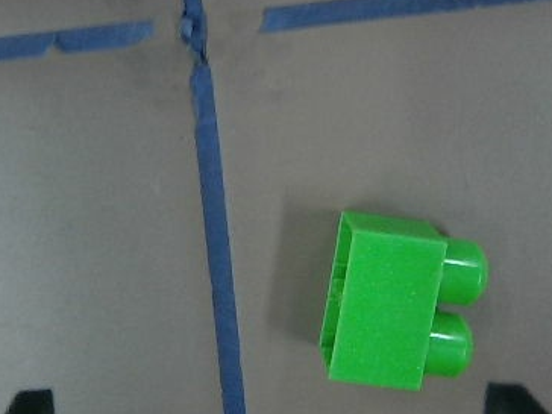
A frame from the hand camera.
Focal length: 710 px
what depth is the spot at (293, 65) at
296 millimeters

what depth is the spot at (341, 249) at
314 millimeters

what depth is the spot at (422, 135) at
306 millimeters

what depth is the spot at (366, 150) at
306 millimeters

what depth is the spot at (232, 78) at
295 millimeters

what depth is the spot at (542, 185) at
314 millimeters

